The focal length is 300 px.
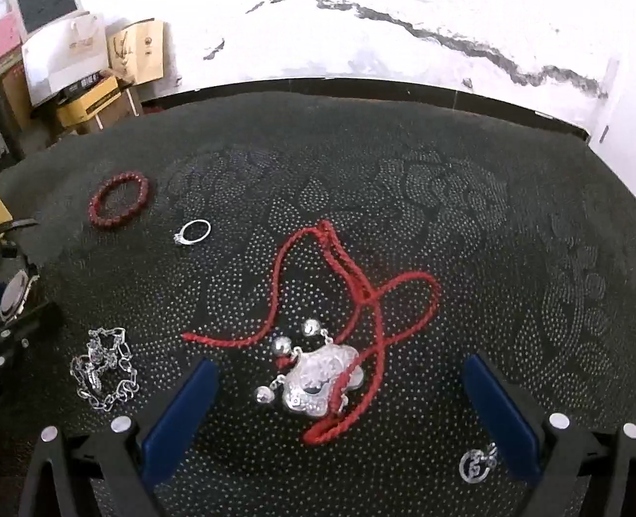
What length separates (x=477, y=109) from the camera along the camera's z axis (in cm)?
118.2

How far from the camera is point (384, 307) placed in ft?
0.418

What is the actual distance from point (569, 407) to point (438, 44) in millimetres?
1432

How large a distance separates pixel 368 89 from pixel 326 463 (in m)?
1.471

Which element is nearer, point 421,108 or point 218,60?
point 421,108

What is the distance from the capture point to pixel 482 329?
0.380 feet

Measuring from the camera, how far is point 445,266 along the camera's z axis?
0.453 feet

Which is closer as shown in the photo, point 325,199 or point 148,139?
point 325,199

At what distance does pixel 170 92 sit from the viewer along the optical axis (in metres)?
1.364

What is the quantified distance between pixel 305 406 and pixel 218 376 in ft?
0.127

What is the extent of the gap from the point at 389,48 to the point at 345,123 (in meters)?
1.218

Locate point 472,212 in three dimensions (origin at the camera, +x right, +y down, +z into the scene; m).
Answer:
(0.091, -0.029, 0.161)

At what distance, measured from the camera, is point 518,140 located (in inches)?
8.71

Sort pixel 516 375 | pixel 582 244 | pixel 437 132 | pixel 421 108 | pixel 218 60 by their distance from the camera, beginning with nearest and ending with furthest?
pixel 516 375 < pixel 582 244 < pixel 437 132 < pixel 421 108 < pixel 218 60

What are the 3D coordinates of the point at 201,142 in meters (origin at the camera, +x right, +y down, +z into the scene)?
(-0.101, -0.100, 0.231)

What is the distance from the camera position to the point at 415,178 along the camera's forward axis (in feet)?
0.596

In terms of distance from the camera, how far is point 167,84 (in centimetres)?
131.5

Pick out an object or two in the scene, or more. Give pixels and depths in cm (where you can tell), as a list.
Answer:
- red cord necklace (364, 294)
- small silver charm (473, 464): 8.1 cm
- silver pendant (321, 378): 10.3 cm
- bracelet (118, 199)
